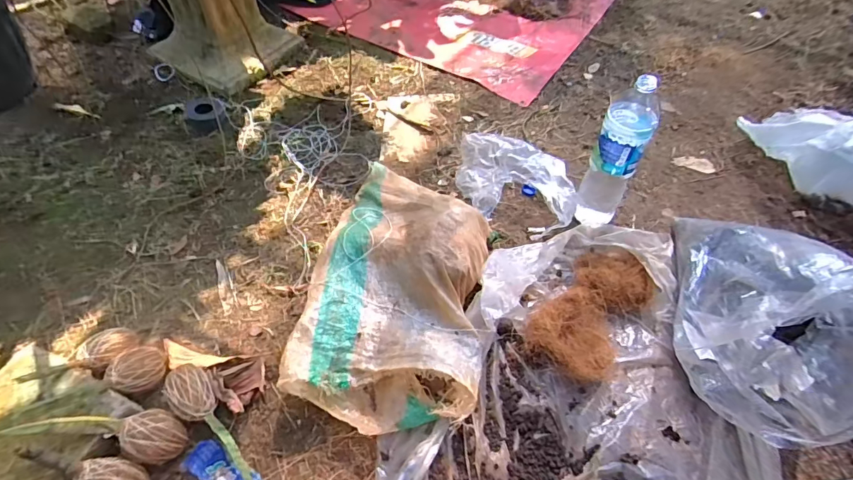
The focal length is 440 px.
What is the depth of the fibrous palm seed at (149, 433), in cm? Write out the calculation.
Opposite edges: (117, 436), (188, 436)
Actual size ≈ 9.8 cm
Apparent size = 188 - 117 = 71 px
Distance from the camera = focal length * actual size / apparent size = 440 * 9.8 / 71 = 60.7 cm
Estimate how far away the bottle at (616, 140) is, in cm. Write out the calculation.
Opposite edges: (652, 74), (583, 224)
Actual size ≈ 30.8 cm
Apparent size = sqrt((652 - 583)^2 + (224 - 74)^2) = 165 px
Distance from the camera = focal length * actual size / apparent size = 440 * 30.8 / 165 = 82.1 cm
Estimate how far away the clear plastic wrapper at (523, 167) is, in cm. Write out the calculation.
Opposite edges: (455, 173), (577, 205)
Actual size ≈ 25.9 cm
Apparent size = sqrt((577 - 455)^2 + (205 - 173)^2) = 126 px
Distance from the camera = focal length * actual size / apparent size = 440 * 25.9 / 126 = 90.4 cm
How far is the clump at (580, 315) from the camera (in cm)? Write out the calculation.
Opposite edges: (625, 251), (564, 373)
Actual size ≈ 23.3 cm
Apparent size = sqrt((625 - 564)^2 + (373 - 251)^2) = 136 px
Distance from the camera = focal length * actual size / apparent size = 440 * 23.3 / 136 = 75.4 cm
